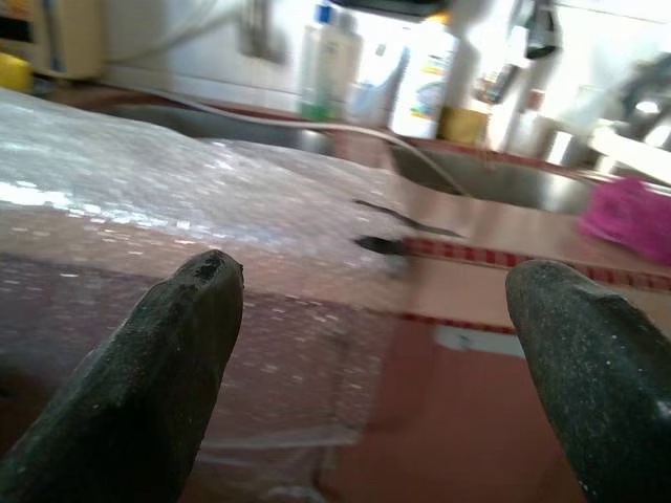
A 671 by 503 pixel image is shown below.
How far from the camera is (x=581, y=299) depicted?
76 millimetres

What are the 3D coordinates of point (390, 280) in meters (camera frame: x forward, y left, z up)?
(0.358, -0.048, -0.031)

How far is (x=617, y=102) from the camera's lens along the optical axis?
783mm

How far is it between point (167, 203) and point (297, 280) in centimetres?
12.5

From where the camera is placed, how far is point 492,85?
81.7 cm

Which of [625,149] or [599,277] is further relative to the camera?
[625,149]

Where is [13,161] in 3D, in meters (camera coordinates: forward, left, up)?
(0.355, 0.272, 0.069)

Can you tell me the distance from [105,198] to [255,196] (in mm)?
120

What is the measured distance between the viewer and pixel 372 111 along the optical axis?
810mm

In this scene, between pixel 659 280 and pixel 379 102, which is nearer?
pixel 659 280

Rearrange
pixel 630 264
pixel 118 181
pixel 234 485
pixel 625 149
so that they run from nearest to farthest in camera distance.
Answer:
pixel 118 181
pixel 630 264
pixel 234 485
pixel 625 149

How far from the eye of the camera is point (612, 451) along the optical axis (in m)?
0.07

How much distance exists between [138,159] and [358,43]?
592mm

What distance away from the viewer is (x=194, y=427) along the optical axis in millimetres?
72

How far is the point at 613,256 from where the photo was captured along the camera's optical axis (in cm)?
42.4

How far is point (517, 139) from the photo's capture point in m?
0.84

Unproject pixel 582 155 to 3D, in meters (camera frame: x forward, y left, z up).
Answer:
(0.836, -0.499, 0.177)

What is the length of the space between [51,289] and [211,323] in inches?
15.46

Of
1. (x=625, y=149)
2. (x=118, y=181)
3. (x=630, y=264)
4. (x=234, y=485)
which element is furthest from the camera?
(x=625, y=149)

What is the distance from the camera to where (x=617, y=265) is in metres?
0.40

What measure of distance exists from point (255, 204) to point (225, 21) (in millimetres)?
613

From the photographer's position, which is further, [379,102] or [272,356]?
[379,102]

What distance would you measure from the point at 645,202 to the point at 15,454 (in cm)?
54.4
